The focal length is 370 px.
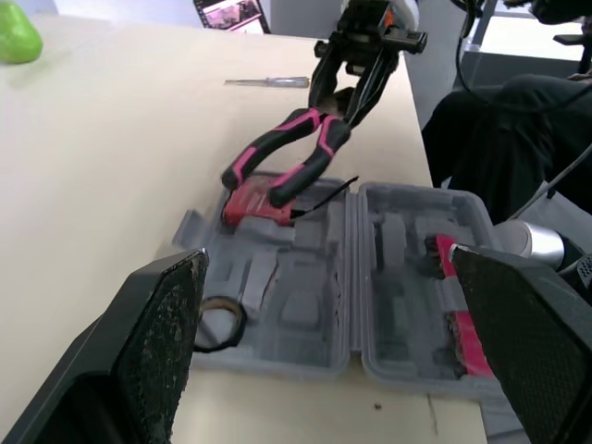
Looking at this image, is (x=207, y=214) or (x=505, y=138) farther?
(x=505, y=138)

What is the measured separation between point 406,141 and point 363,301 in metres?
0.256

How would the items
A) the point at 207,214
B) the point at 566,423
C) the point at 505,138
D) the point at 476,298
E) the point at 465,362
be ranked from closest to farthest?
1. the point at 566,423
2. the point at 476,298
3. the point at 465,362
4. the point at 207,214
5. the point at 505,138

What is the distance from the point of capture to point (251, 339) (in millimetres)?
233

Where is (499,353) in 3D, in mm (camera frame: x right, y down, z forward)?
(46, 29, 80)

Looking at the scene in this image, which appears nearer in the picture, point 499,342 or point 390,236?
point 499,342

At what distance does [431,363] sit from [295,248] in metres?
0.129

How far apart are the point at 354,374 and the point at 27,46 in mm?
681

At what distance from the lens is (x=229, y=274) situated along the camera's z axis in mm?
270

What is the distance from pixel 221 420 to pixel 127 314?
0.170 meters

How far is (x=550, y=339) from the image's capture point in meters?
0.064

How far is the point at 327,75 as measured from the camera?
292mm

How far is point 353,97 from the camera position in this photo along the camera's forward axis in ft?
0.896

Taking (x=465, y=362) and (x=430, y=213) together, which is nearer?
(x=465, y=362)

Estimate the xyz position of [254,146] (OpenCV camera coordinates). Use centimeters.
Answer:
(-3.3, -6.4, 29.1)

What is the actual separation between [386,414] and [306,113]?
22.2 centimetres

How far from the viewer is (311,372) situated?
0.213 metres

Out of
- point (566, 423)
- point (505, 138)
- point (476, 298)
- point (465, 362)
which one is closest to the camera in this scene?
point (566, 423)

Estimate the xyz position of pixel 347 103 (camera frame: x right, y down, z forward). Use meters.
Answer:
(0.043, -0.102, 0.299)

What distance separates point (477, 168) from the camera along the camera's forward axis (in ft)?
2.670

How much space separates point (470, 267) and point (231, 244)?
0.722 ft

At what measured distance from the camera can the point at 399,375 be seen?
0.207 meters

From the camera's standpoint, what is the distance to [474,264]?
0.306 ft
